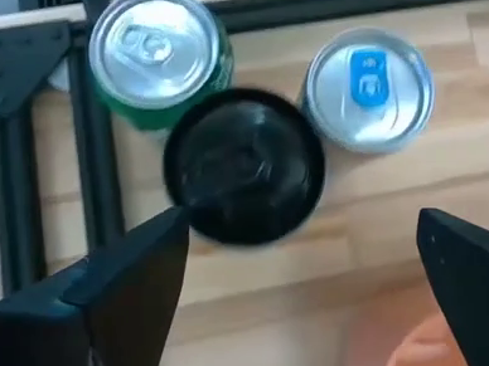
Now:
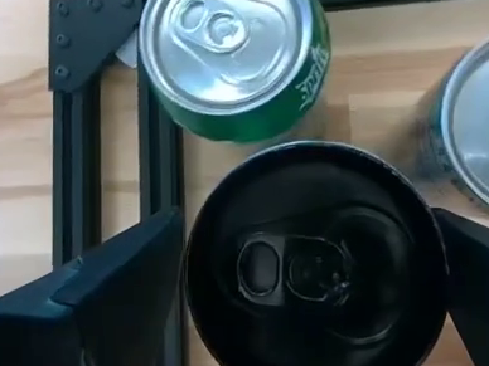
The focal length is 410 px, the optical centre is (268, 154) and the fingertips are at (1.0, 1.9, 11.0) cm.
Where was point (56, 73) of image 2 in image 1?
out of view
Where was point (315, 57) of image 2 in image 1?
[222, 63]
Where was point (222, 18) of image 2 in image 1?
[152, 38]
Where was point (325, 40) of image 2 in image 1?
[229, 51]
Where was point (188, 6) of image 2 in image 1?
[125, 31]
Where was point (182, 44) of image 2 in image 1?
[125, 59]
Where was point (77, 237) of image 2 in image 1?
[24, 249]
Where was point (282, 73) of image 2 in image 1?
[201, 74]
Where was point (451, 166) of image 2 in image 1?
[318, 123]
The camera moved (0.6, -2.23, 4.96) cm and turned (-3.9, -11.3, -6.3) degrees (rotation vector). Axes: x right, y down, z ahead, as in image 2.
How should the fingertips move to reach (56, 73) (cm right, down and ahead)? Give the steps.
Match in image 1: out of view, so can't triangulate
Estimated depth ≈ 23.9 cm
Right of the camera = (x − centre x) × depth / focal length = (56 − 268) × 23.9 / 410 = -12.4 cm
Down from the camera = (y − centre y) × depth / focal length = (73 − 154) × 23.9 / 410 = -4.7 cm
Offset = (right, down, depth) − fingertips = (-12.4, -4.7, 23.9) − (1.0, 1.9, 11.0) = (-13.4, -6.6, 12.9) cm
Between the fingers? no
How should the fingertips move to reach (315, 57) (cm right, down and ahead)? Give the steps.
Match in image 1: (222, 63)
Lens distortion: small
Corrected for the turn = (222, 63) rotated by (3.9, 11.3, 6.3) degrees = (315, 33)
Shift in y = 33 − 57 = -24 px
Pixels from centre = 33 − 154 = -121 px
Depth = (focal length × move down − pixels from centre × move ahead) / shift = (410 × (-2.23) − (-121) × 4.96) / (-24) = (-914.3 − (-600.16)) / (-24) = -314.14 / (-24) = 13.1 cm
Right of the camera = (x − centre x) × depth / focal length = (315 − 268) × 13.1 / 410 = 1.5 cm
Down from the camera = (y − centre y) × depth / focal length = (57 − 154) × 13.1 / 410 = -3.1 cm
Offset = (right, down, depth) − fingertips = (1.5, -3.1, 13.1) − (1.0, 1.9, 11.0) = (0.5, -5.0, 2.1) cm
Between the fingers? no
